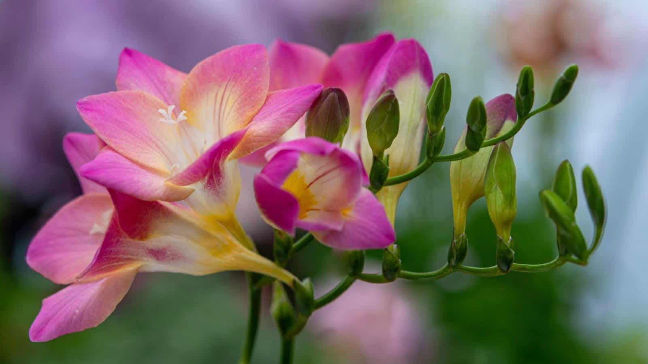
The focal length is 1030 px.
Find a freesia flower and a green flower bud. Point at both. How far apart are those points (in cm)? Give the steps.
Freesia flower: pixel (122, 249), depth: about 20.5 cm
Green flower bud: pixel (501, 190), depth: about 21.3 cm
Gap in the image plane: about 7.8 cm
Depth gap = 21.3 - 20.5 = 0.8 cm
Distance = sqrt(gap in the image plane^2 + depth gap^2) = sqrt(7.8^2 + 0.8^2) = 7.8 cm
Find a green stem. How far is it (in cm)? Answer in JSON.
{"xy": [465, 151], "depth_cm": 21.2}
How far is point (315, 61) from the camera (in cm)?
24.3
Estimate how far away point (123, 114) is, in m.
0.21
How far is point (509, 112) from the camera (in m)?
0.22
